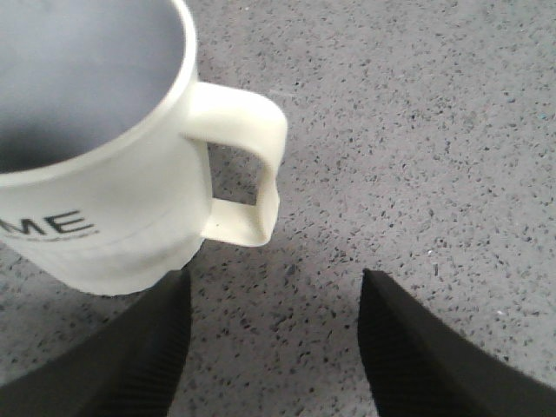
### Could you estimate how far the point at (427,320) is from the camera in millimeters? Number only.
87

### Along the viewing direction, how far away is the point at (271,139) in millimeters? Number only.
125

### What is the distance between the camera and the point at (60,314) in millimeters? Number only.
179

